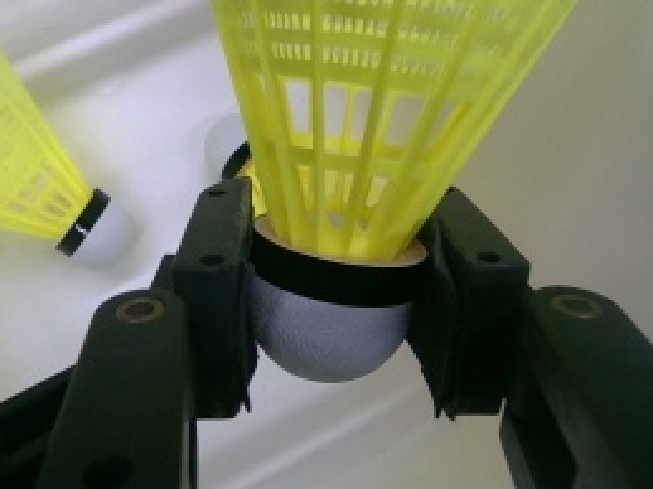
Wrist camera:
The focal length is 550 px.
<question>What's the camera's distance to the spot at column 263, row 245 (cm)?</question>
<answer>9.2</answer>
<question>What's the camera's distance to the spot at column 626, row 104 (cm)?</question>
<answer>25.8</answer>
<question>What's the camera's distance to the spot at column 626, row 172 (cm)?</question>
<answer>25.7</answer>
